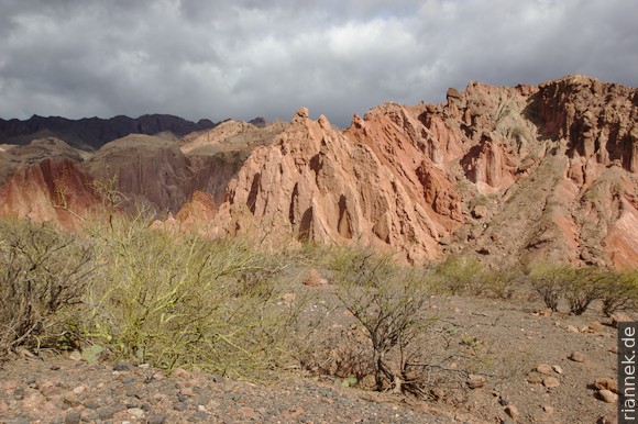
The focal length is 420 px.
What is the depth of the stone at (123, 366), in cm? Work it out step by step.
Endpoints: (113, 367), (133, 366)
True span ≈ 24.4 cm
Span in pixels = √((133 − 113)² + (367 − 366)²) = 20 px
Distance = focal length × true span ÷ span in pixels = 420 × 24.4 ÷ 20 = 512.4 cm
